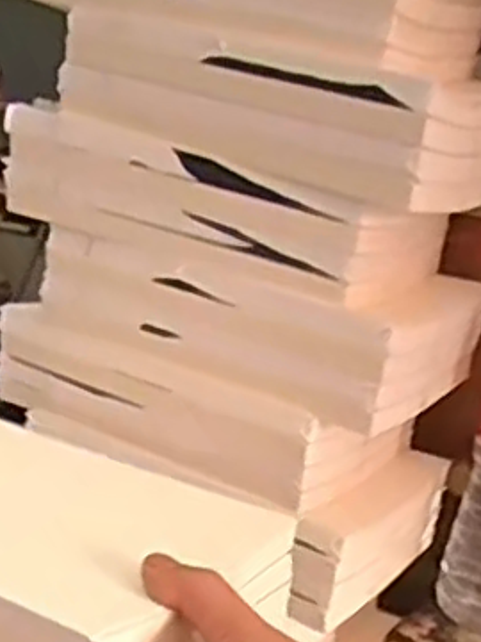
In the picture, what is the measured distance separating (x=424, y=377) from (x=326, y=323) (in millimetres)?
72

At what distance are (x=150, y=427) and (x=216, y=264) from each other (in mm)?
103

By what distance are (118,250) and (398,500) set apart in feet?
0.739

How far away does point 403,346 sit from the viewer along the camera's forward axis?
508 millimetres

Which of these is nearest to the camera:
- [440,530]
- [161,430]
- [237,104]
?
[237,104]

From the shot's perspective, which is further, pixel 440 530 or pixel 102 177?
pixel 440 530

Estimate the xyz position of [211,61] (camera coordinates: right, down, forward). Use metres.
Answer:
(-0.014, -0.128, 0.523)

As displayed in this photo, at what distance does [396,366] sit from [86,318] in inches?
7.34

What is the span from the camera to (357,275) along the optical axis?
50.8cm

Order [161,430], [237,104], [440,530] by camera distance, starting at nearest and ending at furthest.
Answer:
1. [237,104]
2. [161,430]
3. [440,530]

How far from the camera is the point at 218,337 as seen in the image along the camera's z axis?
1.796 ft

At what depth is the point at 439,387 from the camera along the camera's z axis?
0.574 meters

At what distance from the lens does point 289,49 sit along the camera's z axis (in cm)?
50.7

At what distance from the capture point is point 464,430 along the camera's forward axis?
62.9 cm

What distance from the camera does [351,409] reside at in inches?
20.14

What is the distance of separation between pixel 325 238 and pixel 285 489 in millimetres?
134

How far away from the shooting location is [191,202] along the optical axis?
543 millimetres

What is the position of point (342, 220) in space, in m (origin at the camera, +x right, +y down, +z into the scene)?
(0.050, -0.049, 0.502)

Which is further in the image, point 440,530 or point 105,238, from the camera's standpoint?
point 440,530

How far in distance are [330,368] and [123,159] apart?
0.158m

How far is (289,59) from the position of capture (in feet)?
1.661

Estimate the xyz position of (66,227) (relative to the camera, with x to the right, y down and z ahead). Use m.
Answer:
(-0.096, -0.051, 0.584)

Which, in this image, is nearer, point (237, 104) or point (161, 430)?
point (237, 104)
